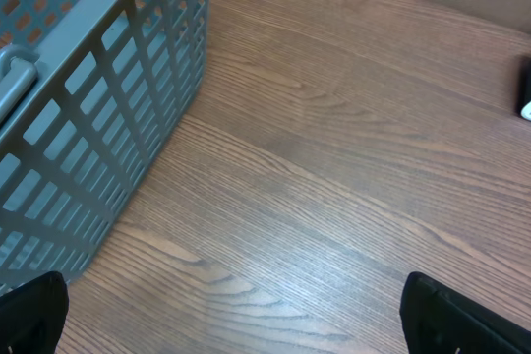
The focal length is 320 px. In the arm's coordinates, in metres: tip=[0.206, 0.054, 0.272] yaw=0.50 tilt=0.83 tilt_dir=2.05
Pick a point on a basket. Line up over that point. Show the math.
Basket: at (31, 166)
Going straight down, the gripper lands at: (219, 299)
Gap right in the image ≈ -0.109 m
Gap up in the image ≈ 0.066 m
Image right, in the arm's axes = (cos(yaw), sin(yaw)) = (cos(0.50), sin(0.50)) = (0.878, 0.479)
Image up, in the arm's axes = (-sin(yaw), cos(yaw)) = (-0.479, 0.878)
Move = gap right · image right + gap up · image up = -0.109 · (0.878, 0.479) + 0.066 · (-0.479, 0.878) = (-0.127, 0.006) m
Target = tip + move = (0.206, 0.054) + (-0.127, 0.006) = (0.079, 0.060) m
Length of the move = √((-0.127)² + 0.006²) = 0.127 m
Already lined up (within 0.02 m)? 0.127 ≥ 0.02, so no
